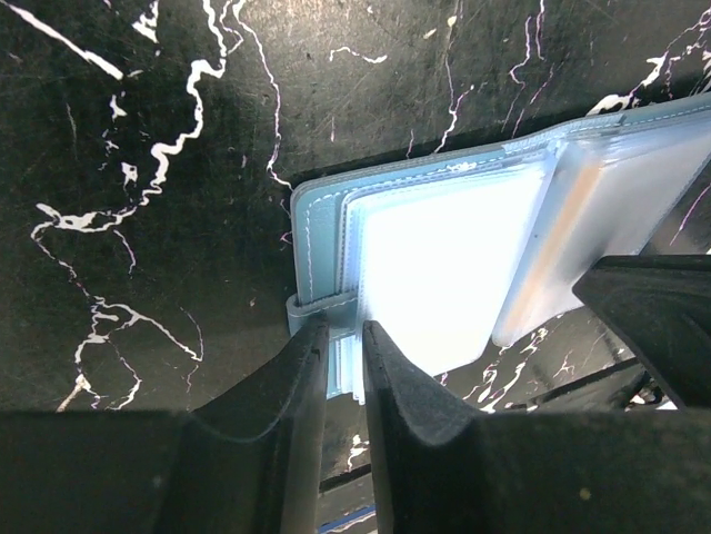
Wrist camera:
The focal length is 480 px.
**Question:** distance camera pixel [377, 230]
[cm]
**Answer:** 12.6 cm.

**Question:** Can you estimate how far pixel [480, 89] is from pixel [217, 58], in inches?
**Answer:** 2.5 in.

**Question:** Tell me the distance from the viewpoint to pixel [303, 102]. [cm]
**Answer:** 10.2 cm.

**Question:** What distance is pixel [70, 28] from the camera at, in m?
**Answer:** 0.076 m.

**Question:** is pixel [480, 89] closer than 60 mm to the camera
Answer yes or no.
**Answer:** No.

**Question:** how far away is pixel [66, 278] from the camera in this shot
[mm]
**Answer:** 107 mm.

